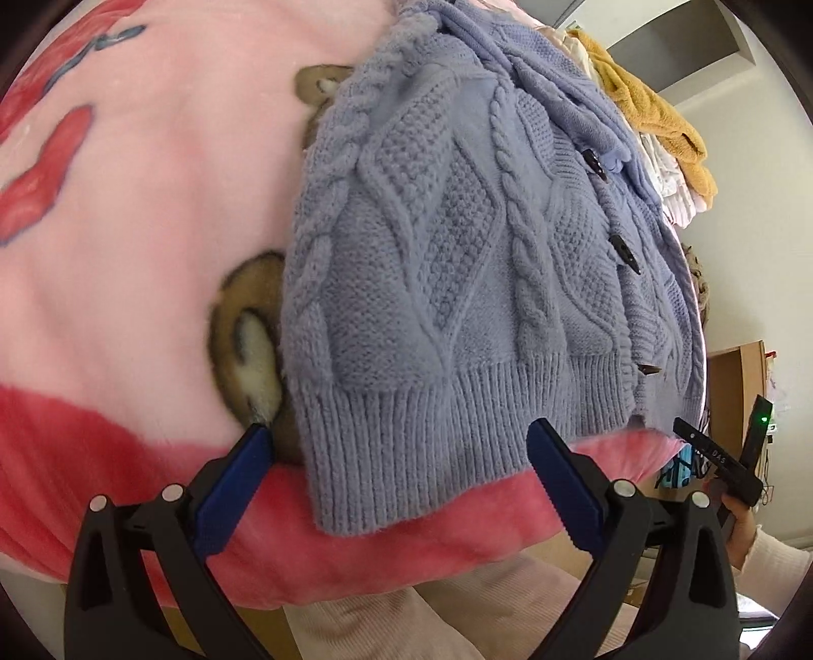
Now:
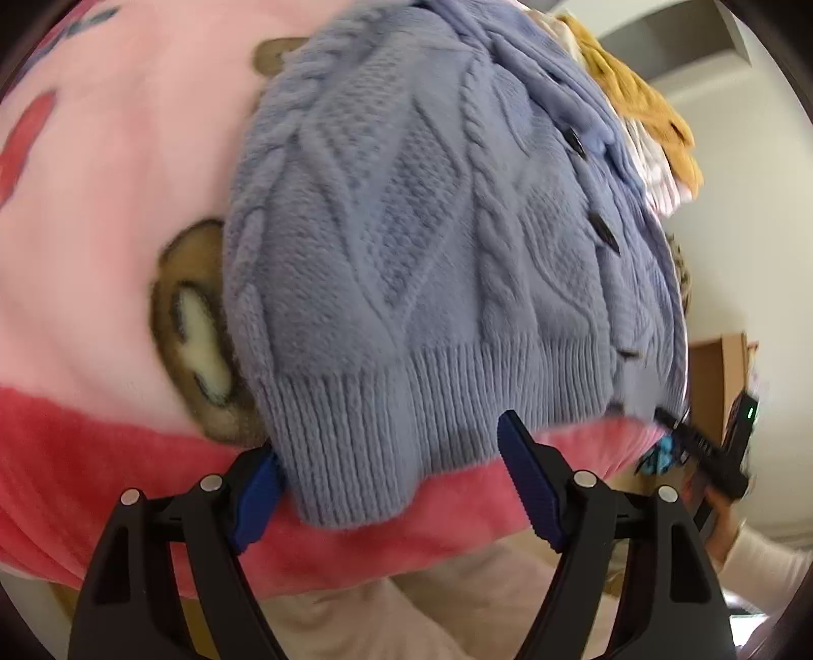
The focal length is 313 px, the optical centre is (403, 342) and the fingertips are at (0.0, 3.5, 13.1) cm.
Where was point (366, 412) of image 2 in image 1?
[409, 424]
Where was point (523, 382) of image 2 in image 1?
[554, 397]
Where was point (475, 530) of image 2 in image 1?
[506, 537]
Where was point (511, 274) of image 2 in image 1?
[543, 298]
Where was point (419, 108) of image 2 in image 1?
[456, 140]
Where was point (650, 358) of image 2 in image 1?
[669, 372]
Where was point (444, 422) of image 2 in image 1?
[487, 435]
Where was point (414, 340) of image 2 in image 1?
[460, 360]
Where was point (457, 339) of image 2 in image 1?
[497, 359]
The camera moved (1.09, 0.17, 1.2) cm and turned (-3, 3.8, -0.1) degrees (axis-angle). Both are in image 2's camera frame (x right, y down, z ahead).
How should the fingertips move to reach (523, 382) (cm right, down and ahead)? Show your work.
Match in image 1: (554, 397)
Lens distortion: small
With the camera's turn undone = (554, 397) rotated by (3, -3.8, 0.1) degrees = (528, 379)
Disparity in x = 528 - 523 = 5 px, too small to triangulate
Depth ≈ 14.0 cm
Right of the camera ≈ 5.7 cm
Down from the camera ≈ 1.9 cm
From the fingertips = (right, down, depth) - fingertips = (5.7, 1.9, 14.0) - (0.0, 3.5, 13.1) = (5.7, -1.6, 0.9) cm
Is that point where the fingertips would close? no
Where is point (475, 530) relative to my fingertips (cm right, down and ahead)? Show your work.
Match in image 1: (506, 537)
Lens distortion: too large to triangulate
Depth ≈ 14.0 cm
Right of the camera ≈ 3.8 cm
Down from the camera ≈ 10.0 cm
From the fingertips = (right, down, depth) - fingertips = (3.8, 10.0, 14.0) - (0.0, 3.5, 13.1) = (3.8, 6.5, 0.9) cm
Is that point where the fingertips would close? no
